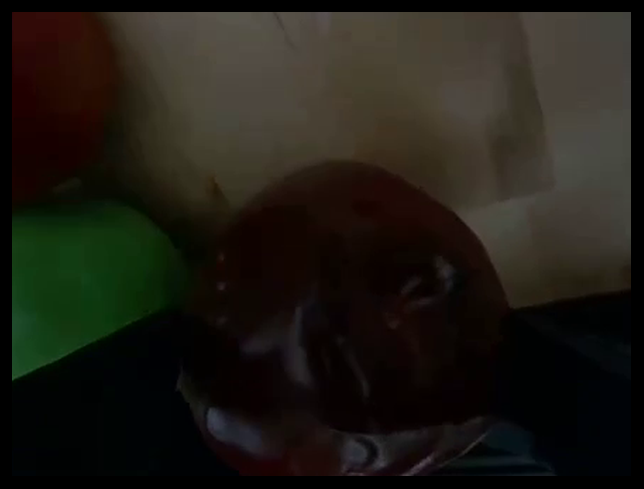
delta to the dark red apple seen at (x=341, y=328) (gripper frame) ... left: 0 centimetres / up: 1 centimetre / back: 2 centimetres
